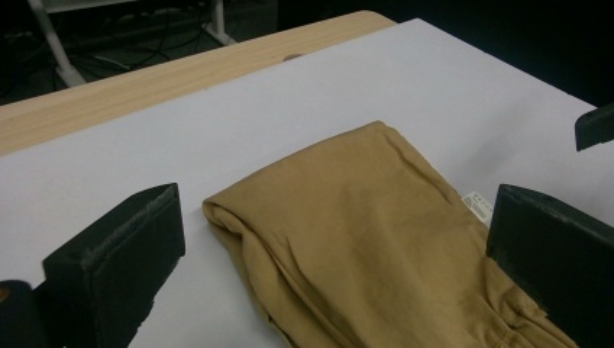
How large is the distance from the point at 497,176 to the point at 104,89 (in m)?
0.410

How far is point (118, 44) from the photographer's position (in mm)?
1550

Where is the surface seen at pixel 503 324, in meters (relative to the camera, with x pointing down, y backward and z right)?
(0.083, -0.173, 0.109)

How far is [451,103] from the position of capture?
36.8cm

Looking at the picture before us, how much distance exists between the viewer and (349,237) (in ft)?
0.693

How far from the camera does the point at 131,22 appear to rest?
1.693 m

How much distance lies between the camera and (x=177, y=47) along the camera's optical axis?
5.265 ft

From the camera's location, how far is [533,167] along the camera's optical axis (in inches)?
12.31

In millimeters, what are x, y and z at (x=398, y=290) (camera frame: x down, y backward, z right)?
(67, -180, 53)

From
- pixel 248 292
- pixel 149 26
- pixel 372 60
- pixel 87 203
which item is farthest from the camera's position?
pixel 149 26

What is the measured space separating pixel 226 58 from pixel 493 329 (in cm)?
39.2

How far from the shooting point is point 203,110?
30.1cm

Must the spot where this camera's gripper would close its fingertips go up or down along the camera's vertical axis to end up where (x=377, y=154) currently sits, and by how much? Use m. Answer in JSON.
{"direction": "up", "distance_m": 0.025}

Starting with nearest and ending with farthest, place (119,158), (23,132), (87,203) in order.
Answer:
(87,203)
(119,158)
(23,132)

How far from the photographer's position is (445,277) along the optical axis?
199 millimetres

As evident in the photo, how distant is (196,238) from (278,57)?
0.295m

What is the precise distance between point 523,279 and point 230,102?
0.949ft

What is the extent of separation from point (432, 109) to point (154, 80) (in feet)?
1.041

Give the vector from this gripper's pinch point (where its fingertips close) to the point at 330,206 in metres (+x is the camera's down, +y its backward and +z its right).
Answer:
(0.016, -0.117, 0.008)

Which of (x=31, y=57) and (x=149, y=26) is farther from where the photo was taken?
(x=149, y=26)

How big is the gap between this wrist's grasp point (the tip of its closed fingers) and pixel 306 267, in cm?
8.6

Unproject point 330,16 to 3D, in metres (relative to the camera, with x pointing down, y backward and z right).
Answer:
(-0.739, -1.470, 0.111)

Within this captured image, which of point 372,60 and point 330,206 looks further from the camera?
point 372,60

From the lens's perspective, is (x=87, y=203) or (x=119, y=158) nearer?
(x=87, y=203)

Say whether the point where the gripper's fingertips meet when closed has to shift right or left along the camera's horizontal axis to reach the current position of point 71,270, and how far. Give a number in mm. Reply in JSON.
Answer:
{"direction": "left", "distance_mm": 49}

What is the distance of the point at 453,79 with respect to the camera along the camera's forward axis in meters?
0.406

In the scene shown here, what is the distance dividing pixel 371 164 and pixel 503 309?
135mm
